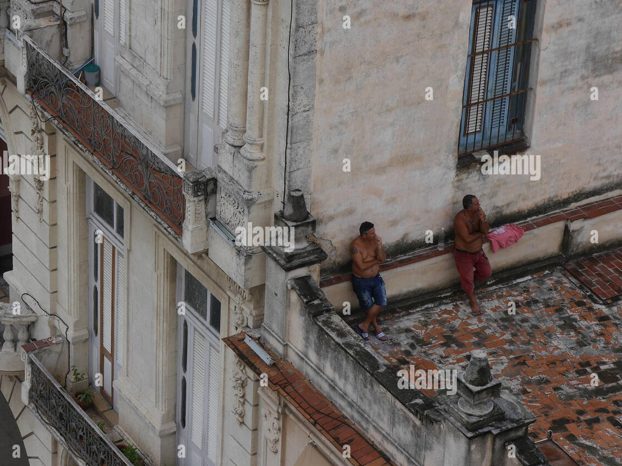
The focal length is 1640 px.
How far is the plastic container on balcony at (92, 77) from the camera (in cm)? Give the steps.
Edges: (91, 63), (92, 88)
True size ≈ 38.2 cm
Size in pixels = √((92 − 91)² + (88 − 63)²) = 25 px
Depth = focal length × true size / size in pixels = 1640 × 38.2 / 25 = 2505.9 cm
